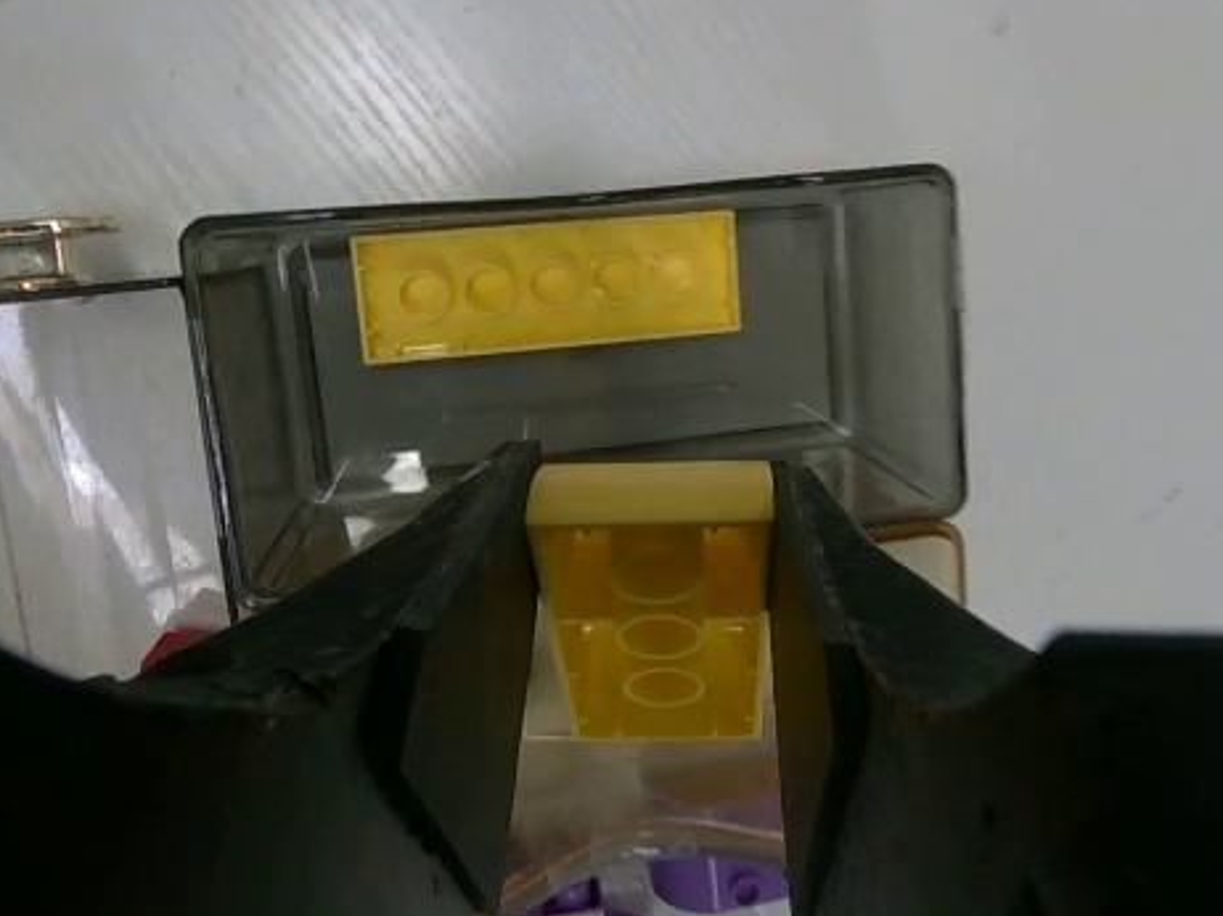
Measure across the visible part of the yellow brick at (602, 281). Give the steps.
Actual size ≈ 9.5 cm
Opposite edges: (357, 301), (735, 271)
Apparent size = √((735 - 357)² + (301 - 271)²) = 379 px
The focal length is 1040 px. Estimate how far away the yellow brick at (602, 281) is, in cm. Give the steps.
Distance from the camera = focal length · actual size / apparent size = 1040 · 9.5 / 379 = 26.1 cm
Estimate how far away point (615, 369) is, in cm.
28.2
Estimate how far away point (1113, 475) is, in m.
0.318
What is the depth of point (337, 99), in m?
0.262
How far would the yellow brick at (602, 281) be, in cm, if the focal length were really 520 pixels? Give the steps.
Distance from the camera = focal length · actual size / apparent size = 520 · 9.5 / 379 = 13.0 cm
